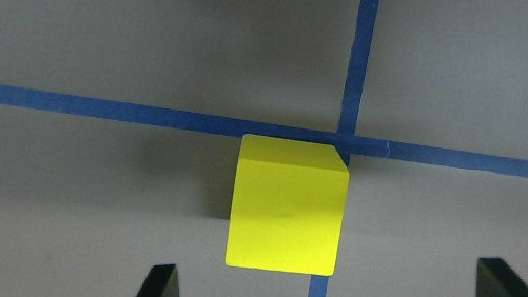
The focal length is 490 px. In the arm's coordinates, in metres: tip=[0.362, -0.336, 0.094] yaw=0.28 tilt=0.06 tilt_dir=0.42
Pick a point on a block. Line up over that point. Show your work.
Block: pixel (291, 184)
Going straight down, the gripper lands at: (308, 214)
Offset right in the image ≈ -0.008 m
Offset up in the image ≈ 0.014 m
Image right, in the arm's axes = (cos(yaw), sin(yaw)) = (cos(0.28), sin(0.28)) = (0.961, 0.276)
Image up, in the arm's axes = (-sin(yaw), cos(yaw)) = (-0.276, 0.961)
Move = offset right × image right + offset up × image up = -0.008 × (0.961, 0.276) + 0.014 × (-0.276, 0.961) = (-0.012, 0.011) m
New position = tip + move = (0.362, -0.336) + (-0.012, 0.011) = (0.350, -0.325) m
Distance to move = √((-0.012)² + 0.011²) = 0.016 m
Lined up already (within 0.02 m)? 0.016 < 0.02, so yes
